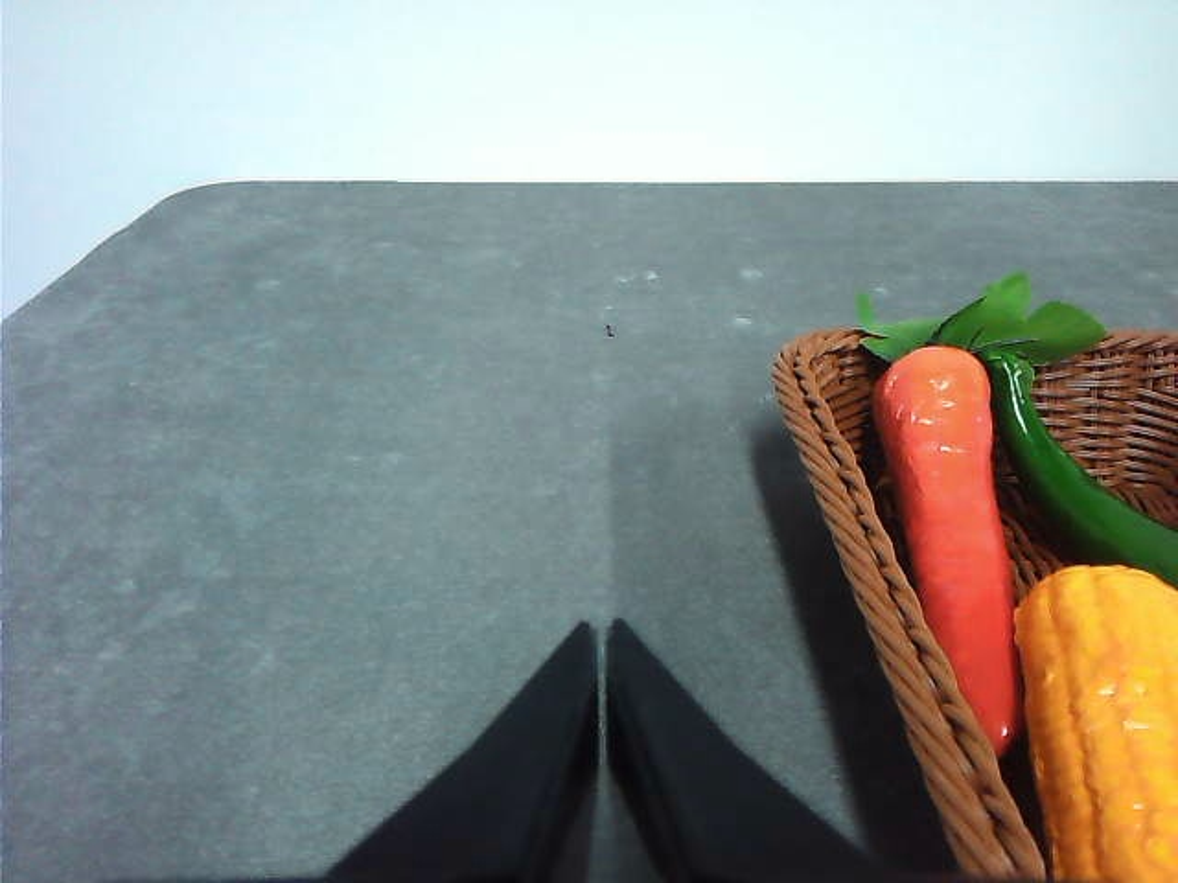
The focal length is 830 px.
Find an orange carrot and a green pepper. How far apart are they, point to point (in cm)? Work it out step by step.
Orange carrot: at (934, 424), depth ≈ 28.3 cm
Green pepper: at (1097, 525), depth ≈ 28.3 cm
Offset across the image ≈ 6.4 cm
Depth offset = 28.3 - 28.3 = 0.0 cm
Total distance = √(offset across the image² + depth offset²) = √(6.4² + 0.0²) = 6.4 cm
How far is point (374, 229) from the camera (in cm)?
62.4
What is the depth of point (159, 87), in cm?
67.0
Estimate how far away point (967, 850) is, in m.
0.16
